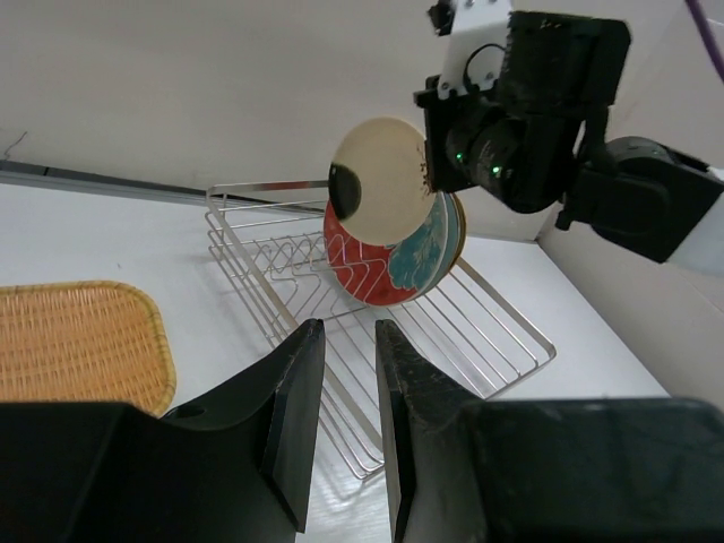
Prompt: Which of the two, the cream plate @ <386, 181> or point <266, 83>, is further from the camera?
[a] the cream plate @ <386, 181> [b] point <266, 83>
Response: [b]

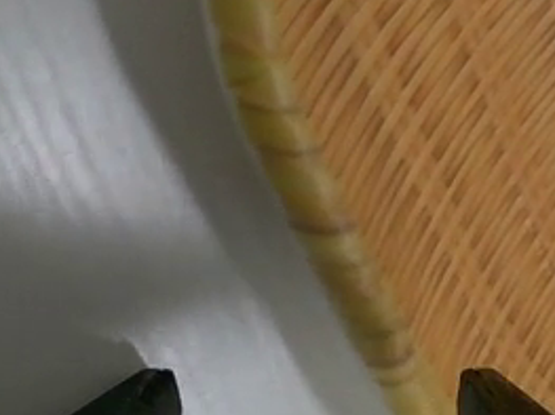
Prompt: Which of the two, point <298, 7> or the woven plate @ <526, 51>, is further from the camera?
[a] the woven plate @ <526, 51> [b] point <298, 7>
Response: [a]

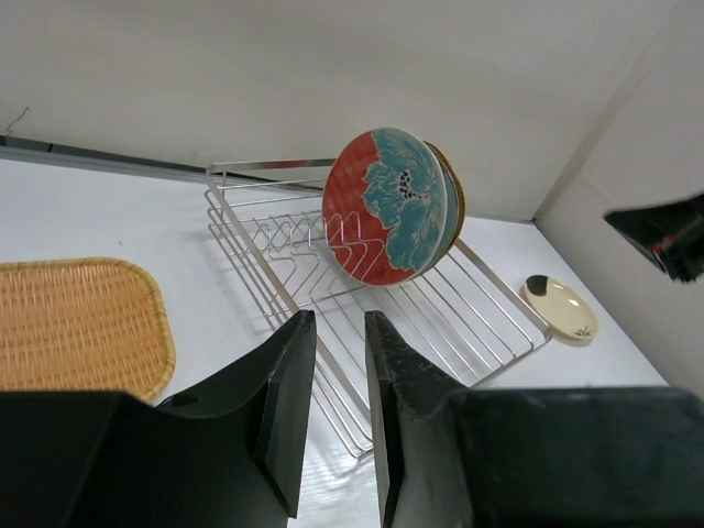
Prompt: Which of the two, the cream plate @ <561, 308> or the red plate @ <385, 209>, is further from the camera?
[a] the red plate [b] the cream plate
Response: [b]

